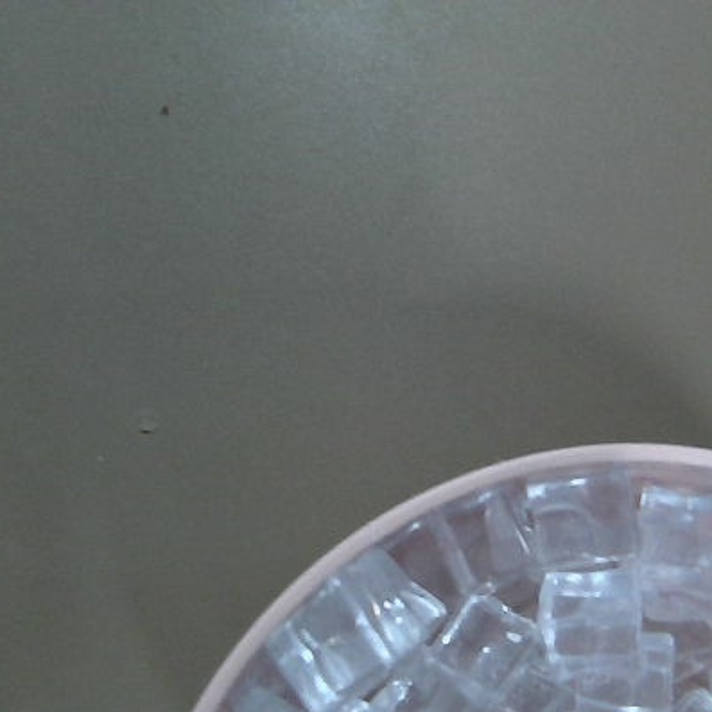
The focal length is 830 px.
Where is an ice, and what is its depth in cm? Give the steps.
Pixel: (693, 533)
Edge pixels: (694, 492), (694, 617)
Apparent size = 617 - 492 = 125 px
True size ≈ 3.2 cm
Depth = focal length · true size / apparent size = 830 · 3.2 / 125 = 21.2 cm
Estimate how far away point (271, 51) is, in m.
0.255
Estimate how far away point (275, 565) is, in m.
0.260
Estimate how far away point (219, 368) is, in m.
0.256
